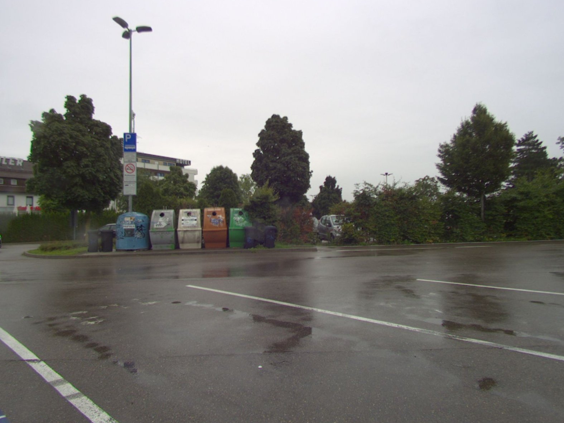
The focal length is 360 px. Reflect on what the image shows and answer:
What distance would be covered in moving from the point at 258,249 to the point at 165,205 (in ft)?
17.6

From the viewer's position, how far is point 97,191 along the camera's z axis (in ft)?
55.3

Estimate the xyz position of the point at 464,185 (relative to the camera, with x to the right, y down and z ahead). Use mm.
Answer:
(8805, -1241, 18112)

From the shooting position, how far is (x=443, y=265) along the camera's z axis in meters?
17.3

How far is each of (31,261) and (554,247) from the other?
22.9m

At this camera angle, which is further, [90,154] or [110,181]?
[110,181]

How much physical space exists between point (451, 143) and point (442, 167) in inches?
72.9

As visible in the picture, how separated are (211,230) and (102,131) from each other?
8559 millimetres

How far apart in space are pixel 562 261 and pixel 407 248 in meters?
7.51

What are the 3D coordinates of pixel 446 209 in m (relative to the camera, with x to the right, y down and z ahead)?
(7.83, -0.08, 17.85)

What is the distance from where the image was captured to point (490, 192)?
18039 mm

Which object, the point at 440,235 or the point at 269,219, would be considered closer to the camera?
the point at 269,219

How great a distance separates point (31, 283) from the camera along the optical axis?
8.04 meters

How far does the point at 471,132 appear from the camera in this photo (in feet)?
60.3

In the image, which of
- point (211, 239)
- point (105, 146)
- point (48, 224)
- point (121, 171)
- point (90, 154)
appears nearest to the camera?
point (211, 239)

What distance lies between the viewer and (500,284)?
58.5ft

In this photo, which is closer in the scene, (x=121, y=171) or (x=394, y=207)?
(x=394, y=207)

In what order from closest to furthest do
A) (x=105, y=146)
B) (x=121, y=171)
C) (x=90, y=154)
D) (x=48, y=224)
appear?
(x=90, y=154) → (x=105, y=146) → (x=121, y=171) → (x=48, y=224)

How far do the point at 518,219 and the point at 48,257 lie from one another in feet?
71.0

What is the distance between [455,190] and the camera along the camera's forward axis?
59.2 ft

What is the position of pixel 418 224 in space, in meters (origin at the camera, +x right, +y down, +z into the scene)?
(6.25, 0.58, 17.14)

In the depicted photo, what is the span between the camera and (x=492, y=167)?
17.2m

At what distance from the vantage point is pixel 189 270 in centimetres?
1468
